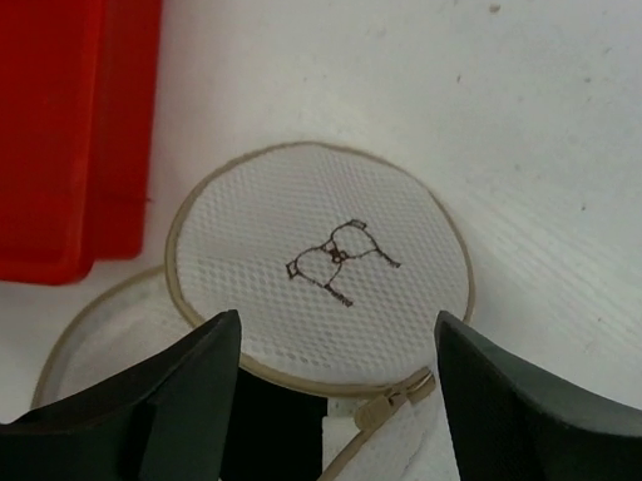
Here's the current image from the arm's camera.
Q1. How much distance lies between pixel (x=314, y=93) and pixel (x=627, y=226), point to point?
(a) 10.3 cm
(b) 20.9 cm
(c) 5.1 cm
A1. (b) 20.9 cm

Q2. How far is pixel (x=255, y=253) from where the picture was taken?
(a) 24.9 cm
(b) 8.9 cm
(c) 41.5 cm
(d) 14.9 cm
A2. (a) 24.9 cm

Q3. closer one? pixel (x=329, y=390) / pixel (x=314, y=93)
(a) pixel (x=314, y=93)
(b) pixel (x=329, y=390)
A3. (b) pixel (x=329, y=390)

Q4. Is pixel (x=354, y=186) less than 70 cm from the camera?
(a) Yes
(b) No
A4. (a) Yes

Q5. Depth of pixel (x=49, y=188) from the viewer?
(a) 39.2 cm
(b) 70.8 cm
(c) 127.6 cm
A5. (a) 39.2 cm

